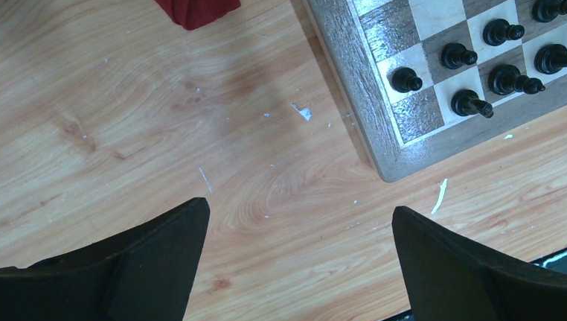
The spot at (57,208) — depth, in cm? 26.3 centimetres or so.
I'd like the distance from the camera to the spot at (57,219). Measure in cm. 26.6 centimetres, roughly.
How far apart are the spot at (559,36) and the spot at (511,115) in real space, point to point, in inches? Around 2.2 inches.
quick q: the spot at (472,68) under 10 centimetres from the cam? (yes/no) no
